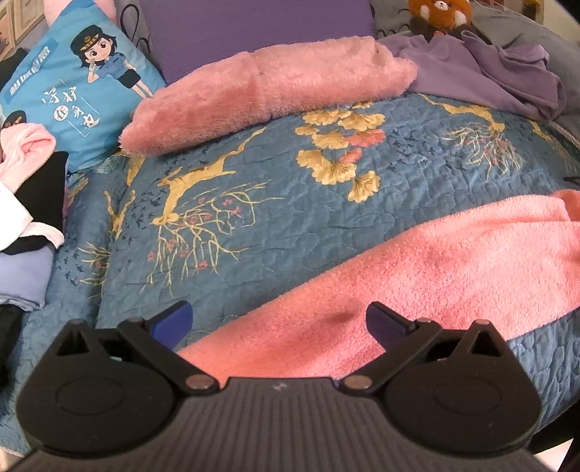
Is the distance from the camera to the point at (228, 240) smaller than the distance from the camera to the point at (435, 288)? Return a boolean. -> False
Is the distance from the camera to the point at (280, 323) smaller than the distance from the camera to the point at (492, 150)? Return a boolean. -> True
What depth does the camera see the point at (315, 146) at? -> 30.5 centimetres.
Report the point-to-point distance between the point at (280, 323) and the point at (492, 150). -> 33.2 centimetres.
